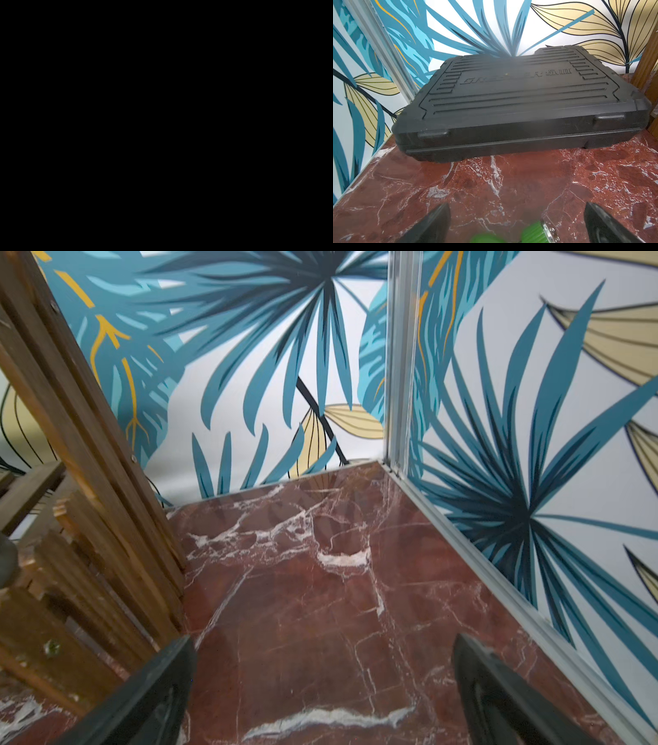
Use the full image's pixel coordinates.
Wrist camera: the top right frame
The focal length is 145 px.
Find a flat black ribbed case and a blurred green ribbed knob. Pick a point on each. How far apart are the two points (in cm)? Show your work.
Flat black ribbed case: pixel (511, 99), depth ≈ 21.8 cm
Blurred green ribbed knob: pixel (533, 235), depth ≈ 13.0 cm
Gap across the image ≈ 13.3 cm
Depth gap = 21.8 − 13.0 = 8.8 cm
Total distance = √(gap across the image² + depth gap²) = √(13.3² + 8.8²) = 15.9 cm
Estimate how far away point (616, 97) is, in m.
0.20
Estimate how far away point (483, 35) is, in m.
0.37
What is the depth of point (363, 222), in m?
0.18
